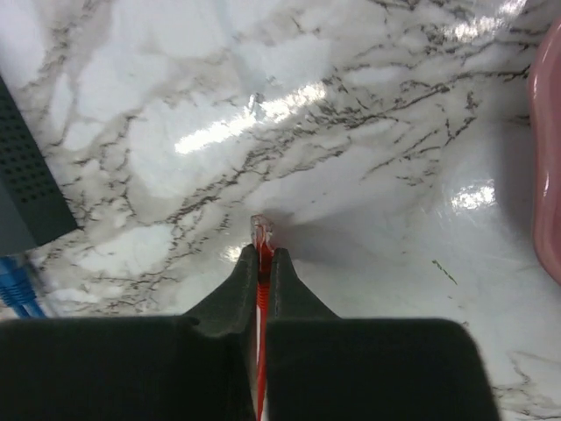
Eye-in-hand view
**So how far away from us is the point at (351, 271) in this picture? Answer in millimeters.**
148 mm.

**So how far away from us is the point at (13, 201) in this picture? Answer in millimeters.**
166 mm.

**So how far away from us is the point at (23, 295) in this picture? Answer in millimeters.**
209 mm.

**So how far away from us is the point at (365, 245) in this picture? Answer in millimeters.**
142 mm.

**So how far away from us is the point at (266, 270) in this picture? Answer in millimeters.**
118 mm.

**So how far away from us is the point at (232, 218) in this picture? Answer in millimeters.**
158 mm.

